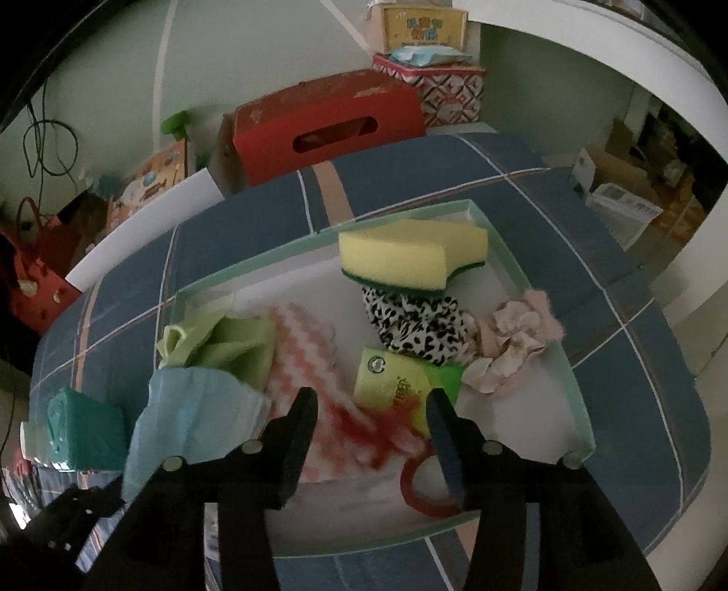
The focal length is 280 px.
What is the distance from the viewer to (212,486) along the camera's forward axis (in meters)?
0.061

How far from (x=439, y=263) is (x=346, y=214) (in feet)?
0.562

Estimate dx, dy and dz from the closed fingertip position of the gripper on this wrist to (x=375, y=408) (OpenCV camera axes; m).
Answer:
(0.003, 0.017, 0.036)

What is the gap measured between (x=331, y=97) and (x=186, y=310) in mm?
427

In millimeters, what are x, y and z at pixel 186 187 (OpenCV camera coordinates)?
(-280, -206, 330)

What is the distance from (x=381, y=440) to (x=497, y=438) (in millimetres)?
85

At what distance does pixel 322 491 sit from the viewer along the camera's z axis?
168mm

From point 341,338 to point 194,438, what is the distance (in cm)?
12.9

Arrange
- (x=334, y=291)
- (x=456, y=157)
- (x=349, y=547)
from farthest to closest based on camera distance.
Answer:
(x=456, y=157), (x=334, y=291), (x=349, y=547)

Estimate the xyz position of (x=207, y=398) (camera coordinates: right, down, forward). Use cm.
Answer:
(-9.5, 4.6, 14.2)

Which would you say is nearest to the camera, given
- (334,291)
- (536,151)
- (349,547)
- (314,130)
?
(349,547)

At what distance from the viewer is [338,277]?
24.0 cm

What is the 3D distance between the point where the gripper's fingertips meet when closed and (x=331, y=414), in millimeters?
44

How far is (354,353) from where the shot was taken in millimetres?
208

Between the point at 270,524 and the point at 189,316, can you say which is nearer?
the point at 270,524

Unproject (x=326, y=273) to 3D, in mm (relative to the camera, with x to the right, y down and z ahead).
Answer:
(-37, -41, 243)

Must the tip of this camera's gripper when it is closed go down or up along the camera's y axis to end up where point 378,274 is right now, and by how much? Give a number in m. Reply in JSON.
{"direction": "up", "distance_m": 0.063}

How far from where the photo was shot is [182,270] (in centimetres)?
28.2

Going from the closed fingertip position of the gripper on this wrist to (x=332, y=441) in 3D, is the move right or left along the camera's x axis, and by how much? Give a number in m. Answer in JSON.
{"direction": "left", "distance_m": 0.022}

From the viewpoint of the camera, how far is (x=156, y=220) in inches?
13.44

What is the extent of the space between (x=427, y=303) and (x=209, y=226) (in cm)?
30.9

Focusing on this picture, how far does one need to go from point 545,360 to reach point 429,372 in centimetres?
9.9

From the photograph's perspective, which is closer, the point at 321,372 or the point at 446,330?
the point at 446,330

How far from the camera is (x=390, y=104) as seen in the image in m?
0.382

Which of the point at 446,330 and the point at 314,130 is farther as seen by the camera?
the point at 314,130

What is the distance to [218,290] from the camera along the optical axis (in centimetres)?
24.2

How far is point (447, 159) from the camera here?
30.8 centimetres
